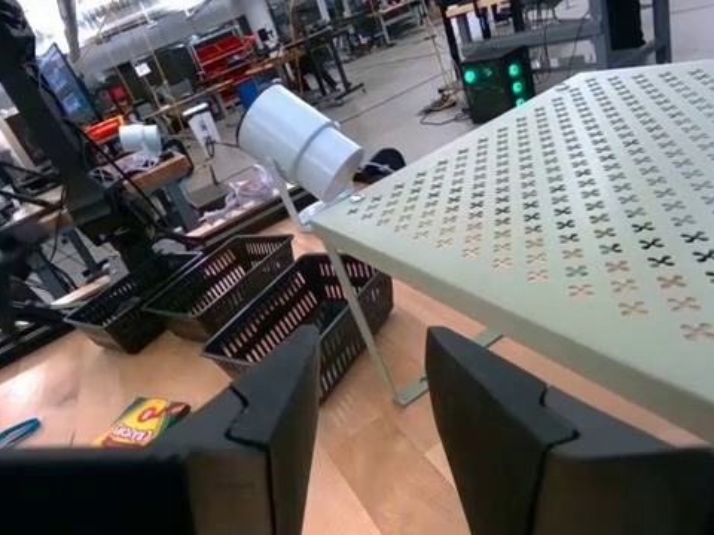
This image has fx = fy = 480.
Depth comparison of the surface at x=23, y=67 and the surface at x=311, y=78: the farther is the surface at x=311, y=78.
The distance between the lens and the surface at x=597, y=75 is 328 mm.
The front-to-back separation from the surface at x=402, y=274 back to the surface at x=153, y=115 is 3529 mm.
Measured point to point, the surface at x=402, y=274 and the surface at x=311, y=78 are 4751 mm apart.
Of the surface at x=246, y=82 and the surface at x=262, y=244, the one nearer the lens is the surface at x=262, y=244.
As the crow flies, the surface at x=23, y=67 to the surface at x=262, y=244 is 356 mm.
